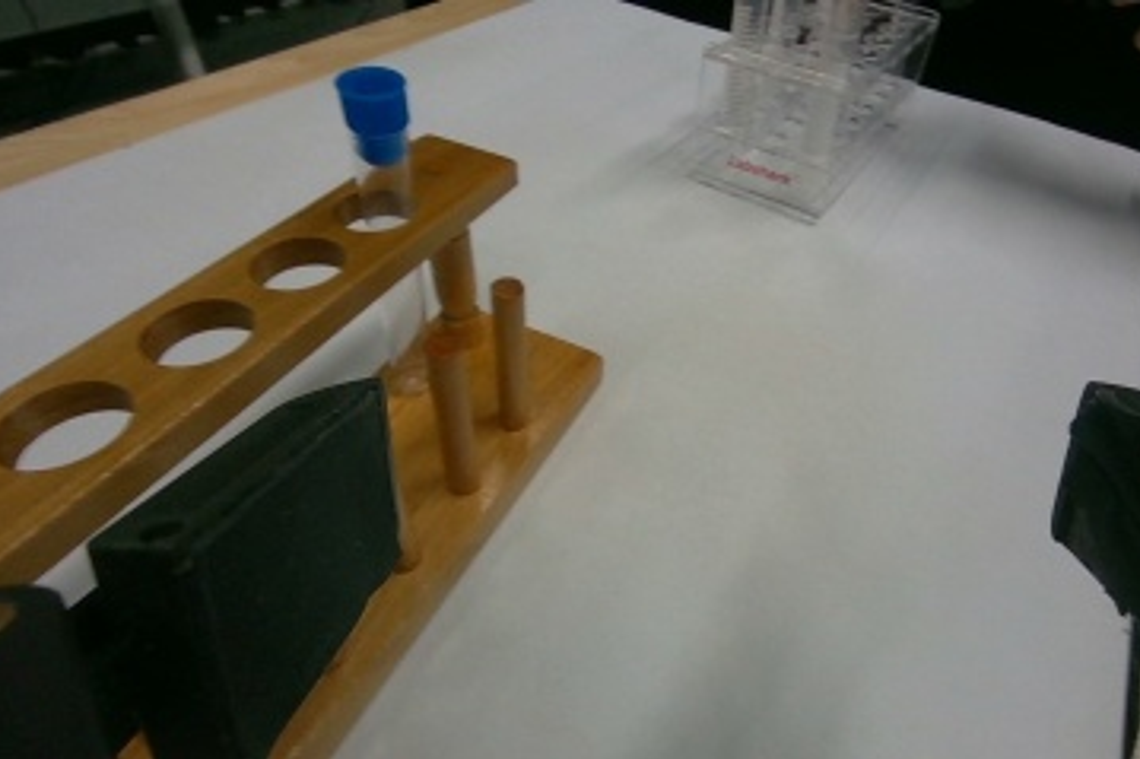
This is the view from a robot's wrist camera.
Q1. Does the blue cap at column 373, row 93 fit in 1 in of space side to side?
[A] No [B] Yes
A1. [B]

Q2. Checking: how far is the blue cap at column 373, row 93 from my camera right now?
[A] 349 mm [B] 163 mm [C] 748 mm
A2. [B]

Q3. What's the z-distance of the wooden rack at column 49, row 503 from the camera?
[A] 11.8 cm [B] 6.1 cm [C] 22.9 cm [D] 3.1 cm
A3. [A]

